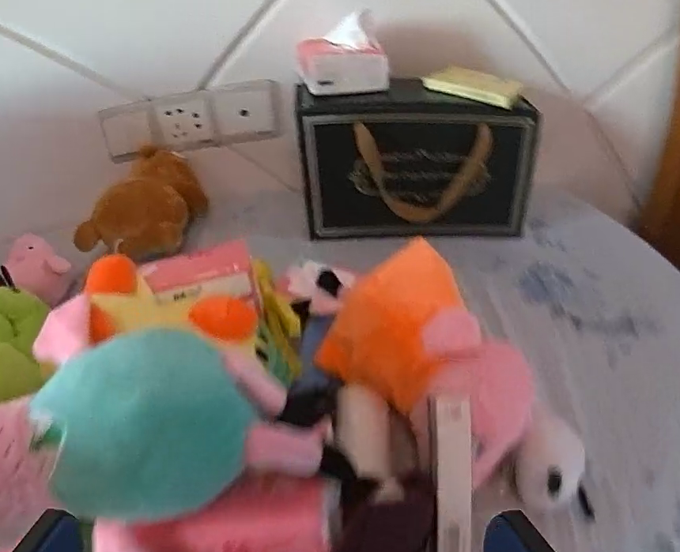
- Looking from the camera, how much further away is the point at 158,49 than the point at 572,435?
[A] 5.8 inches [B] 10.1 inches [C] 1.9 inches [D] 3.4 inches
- B
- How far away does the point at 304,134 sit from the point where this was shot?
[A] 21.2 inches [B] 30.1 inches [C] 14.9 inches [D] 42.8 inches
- A
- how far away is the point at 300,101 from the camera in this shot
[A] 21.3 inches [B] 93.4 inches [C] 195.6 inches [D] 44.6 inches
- A
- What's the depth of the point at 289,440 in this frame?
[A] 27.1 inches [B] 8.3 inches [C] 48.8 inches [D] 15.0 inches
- B
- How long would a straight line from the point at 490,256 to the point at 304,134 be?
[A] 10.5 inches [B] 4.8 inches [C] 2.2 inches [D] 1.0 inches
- A
